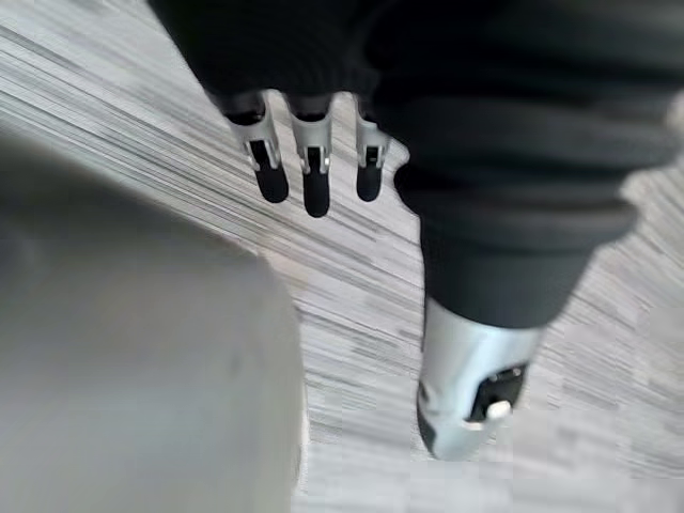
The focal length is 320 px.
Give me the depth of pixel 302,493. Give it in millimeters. 535 millimeters
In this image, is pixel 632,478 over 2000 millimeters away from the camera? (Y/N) N
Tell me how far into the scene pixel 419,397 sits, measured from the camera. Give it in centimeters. 7.7 centimeters
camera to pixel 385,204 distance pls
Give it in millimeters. 711 millimeters
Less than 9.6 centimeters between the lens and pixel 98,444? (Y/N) N
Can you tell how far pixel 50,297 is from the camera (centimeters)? 10.8 centimeters
